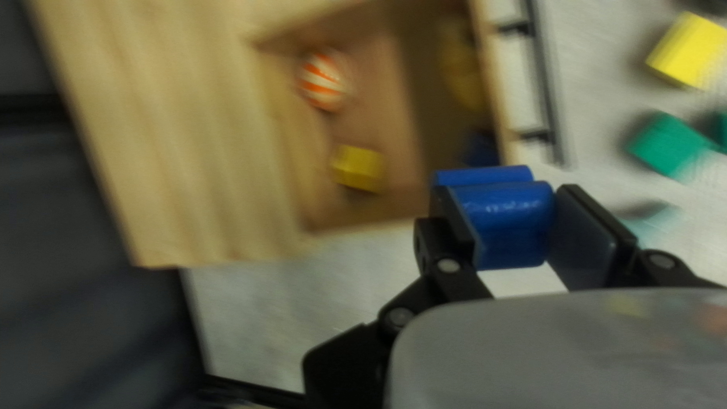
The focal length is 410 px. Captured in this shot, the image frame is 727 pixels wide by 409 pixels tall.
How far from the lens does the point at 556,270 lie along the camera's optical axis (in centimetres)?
15.4

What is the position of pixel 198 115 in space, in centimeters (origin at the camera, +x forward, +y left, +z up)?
(31.0, 12.3, 7.0)

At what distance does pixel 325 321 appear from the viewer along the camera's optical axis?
524 millimetres

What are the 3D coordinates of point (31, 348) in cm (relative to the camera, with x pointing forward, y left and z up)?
(51.0, 41.3, -17.7)

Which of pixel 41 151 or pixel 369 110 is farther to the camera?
pixel 41 151

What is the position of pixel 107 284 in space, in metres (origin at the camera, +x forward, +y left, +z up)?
(0.600, 0.372, -0.114)

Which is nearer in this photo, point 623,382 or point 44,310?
point 623,382

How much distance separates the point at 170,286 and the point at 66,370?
0.578ft

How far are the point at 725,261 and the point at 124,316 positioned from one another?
0.734 meters

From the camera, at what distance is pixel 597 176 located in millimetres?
364

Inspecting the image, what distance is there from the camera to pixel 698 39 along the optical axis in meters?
0.286

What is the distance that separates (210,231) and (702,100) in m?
0.409

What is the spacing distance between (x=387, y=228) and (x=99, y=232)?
1.640ft

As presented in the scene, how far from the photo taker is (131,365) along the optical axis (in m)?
0.631

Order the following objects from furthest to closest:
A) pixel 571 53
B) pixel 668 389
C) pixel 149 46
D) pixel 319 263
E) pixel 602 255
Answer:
1. pixel 319 263
2. pixel 571 53
3. pixel 149 46
4. pixel 602 255
5. pixel 668 389

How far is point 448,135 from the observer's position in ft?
1.285

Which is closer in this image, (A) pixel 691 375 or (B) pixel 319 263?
(A) pixel 691 375

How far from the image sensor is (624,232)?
0.120 m

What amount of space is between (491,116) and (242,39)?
0.723ft

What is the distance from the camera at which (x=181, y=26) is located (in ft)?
0.933

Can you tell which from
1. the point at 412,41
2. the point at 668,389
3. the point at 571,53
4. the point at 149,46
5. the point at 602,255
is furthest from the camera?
the point at 412,41

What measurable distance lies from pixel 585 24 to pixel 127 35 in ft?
1.178

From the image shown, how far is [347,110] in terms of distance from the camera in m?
0.413
